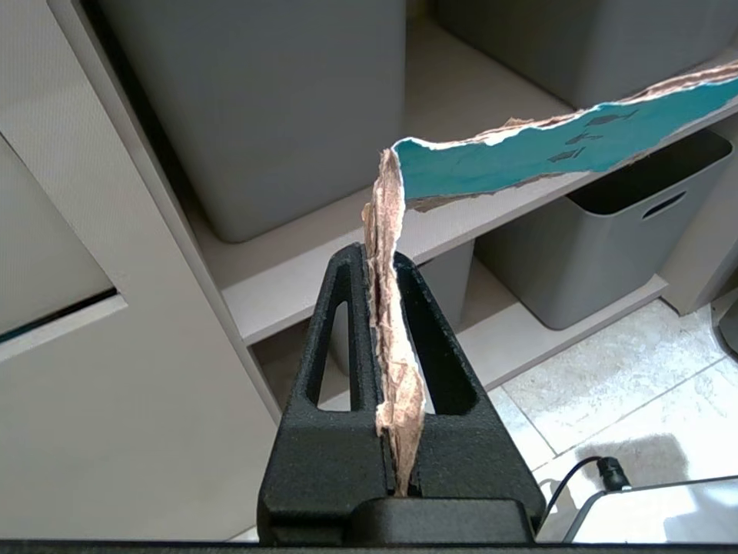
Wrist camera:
(1) Find the depth of the spot at pixel [172, 113]. Use a full sentence.
Solution: In this image, the depth of the spot at pixel [172, 113] is roughly 16.0 inches.
(2) Identify the one closer to the camera: the spot at pixel [506, 304] or the spot at pixel [580, 51]. Use a full sentence.
Solution: Of the two, the spot at pixel [506, 304] and the spot at pixel [580, 51], the one nearest the camera is the spot at pixel [580, 51].
(3) How far does the camera sit from the spot at pixel [216, 95]? Tell me briefly.
Solution: The spot at pixel [216, 95] sits 16.1 inches from the camera.
(4) Judging from the image, how far is the spot at pixel [172, 113] from the spot at pixel [506, 304]? Use a full sentence.
Solution: The spot at pixel [172, 113] and the spot at pixel [506, 304] are 28.7 inches apart.
(5) What depth would a depth sensor at the camera report for the spot at pixel [646, 367]? Use a full sentence.
Solution: Looking through the camera, the spot at pixel [646, 367] is about 36.3 inches away.
(6) Work out how far the spot at pixel [699, 427] is from the camera's viewpoint. Use a full sentence.
Solution: From the lens, the spot at pixel [699, 427] is about 33.5 inches away.
(7) Tell me the distance from the viewpoint to the spot at pixel [586, 438]. Use a full sentence.
Solution: From where the picture was taken, the spot at pixel [586, 438] is about 33.5 inches away.
(8) Measure the spot at pixel [580, 51] to the spot at pixel [586, 438], straight line. Use a full sentence.
Solution: The direct distance between the spot at pixel [580, 51] and the spot at pixel [586, 438] works out to 23.4 inches.
